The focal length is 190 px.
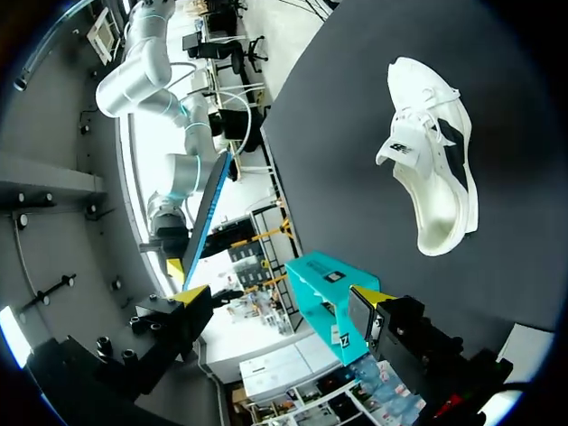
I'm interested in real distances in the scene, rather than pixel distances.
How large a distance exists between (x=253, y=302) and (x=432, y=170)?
11.843 feet

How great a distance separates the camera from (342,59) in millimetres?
313

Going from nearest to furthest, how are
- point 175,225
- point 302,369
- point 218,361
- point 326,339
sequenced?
1. point 175,225
2. point 326,339
3. point 302,369
4. point 218,361

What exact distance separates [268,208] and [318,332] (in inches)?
102.04

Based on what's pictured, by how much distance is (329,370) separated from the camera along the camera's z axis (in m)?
2.060

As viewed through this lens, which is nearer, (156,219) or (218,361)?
(156,219)

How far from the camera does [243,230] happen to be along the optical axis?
2.668m

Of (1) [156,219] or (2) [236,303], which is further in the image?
(2) [236,303]

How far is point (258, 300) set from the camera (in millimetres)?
3261

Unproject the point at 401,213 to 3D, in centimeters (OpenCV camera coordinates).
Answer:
(24.4, 0.0, 34.3)

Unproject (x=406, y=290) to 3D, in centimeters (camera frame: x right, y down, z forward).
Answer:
(29.8, 18.4, 36.4)

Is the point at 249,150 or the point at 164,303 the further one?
the point at 249,150

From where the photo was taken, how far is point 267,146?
0.998 metres

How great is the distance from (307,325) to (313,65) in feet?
12.325

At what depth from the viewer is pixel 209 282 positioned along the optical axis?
306.3cm

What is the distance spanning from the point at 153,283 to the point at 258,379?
2273 mm

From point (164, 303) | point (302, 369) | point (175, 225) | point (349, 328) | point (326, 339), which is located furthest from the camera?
point (302, 369)

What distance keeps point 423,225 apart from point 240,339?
388.3 centimetres

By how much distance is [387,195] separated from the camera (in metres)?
0.367

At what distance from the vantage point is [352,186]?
0.472 metres

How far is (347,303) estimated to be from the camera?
1.406 ft

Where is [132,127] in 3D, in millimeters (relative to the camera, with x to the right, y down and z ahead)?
(-2848, -1637, 2475)

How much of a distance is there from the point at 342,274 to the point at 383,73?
546 millimetres
